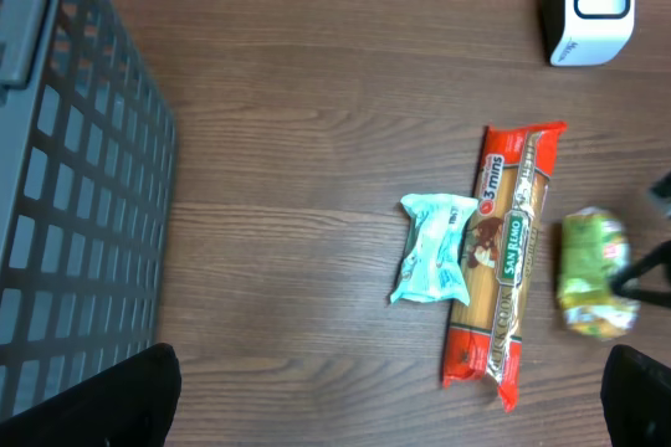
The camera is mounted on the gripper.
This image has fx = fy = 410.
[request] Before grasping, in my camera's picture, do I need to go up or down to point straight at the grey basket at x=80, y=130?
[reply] Up
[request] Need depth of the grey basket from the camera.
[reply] 10.0 inches
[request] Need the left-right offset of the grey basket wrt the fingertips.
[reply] 7.6 inches to the left
